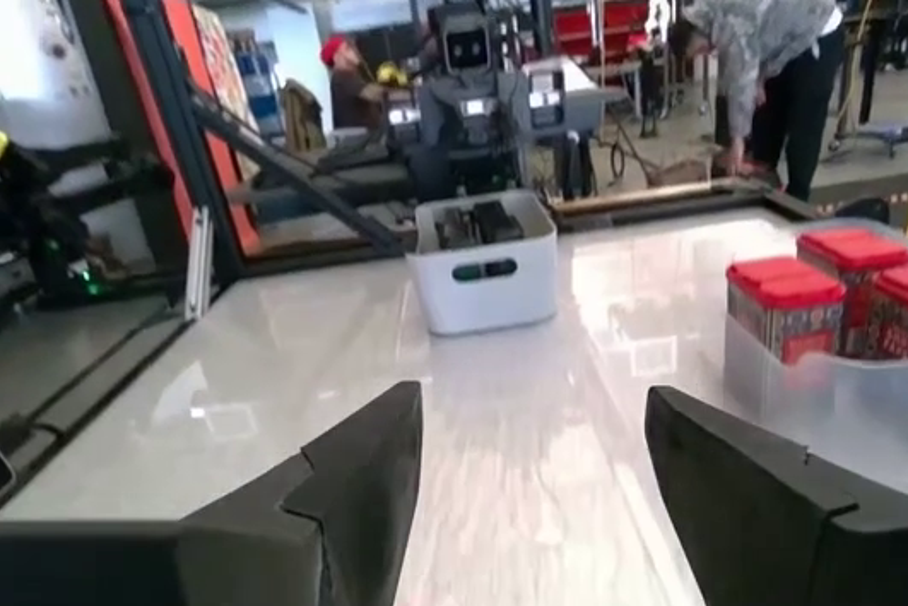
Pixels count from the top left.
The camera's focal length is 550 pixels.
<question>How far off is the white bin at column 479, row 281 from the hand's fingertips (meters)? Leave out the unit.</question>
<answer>0.409</answer>
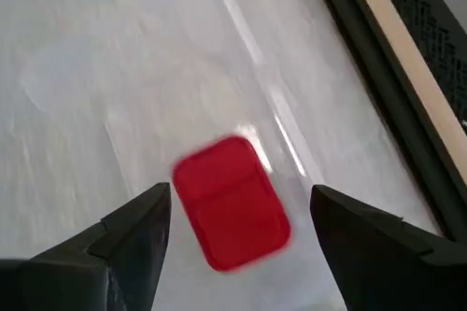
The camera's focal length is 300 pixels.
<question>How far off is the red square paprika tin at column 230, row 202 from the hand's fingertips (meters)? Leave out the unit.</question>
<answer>0.046</answer>
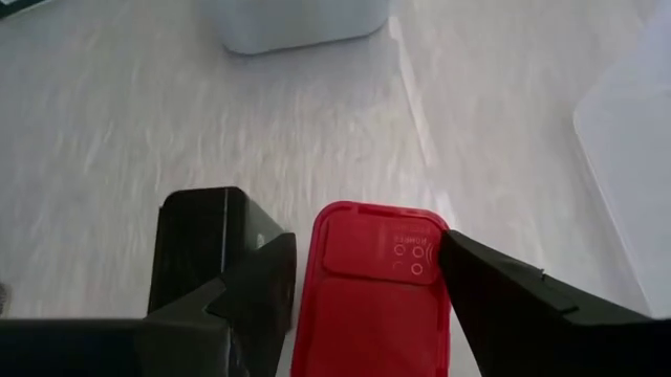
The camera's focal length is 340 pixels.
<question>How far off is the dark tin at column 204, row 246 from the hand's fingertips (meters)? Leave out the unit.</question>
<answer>0.056</answer>
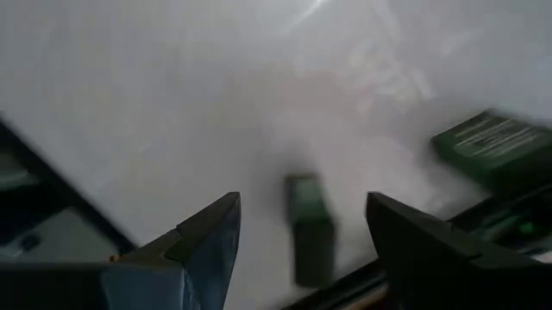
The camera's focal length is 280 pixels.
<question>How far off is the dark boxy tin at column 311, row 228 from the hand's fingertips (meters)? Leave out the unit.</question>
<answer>0.083</answer>
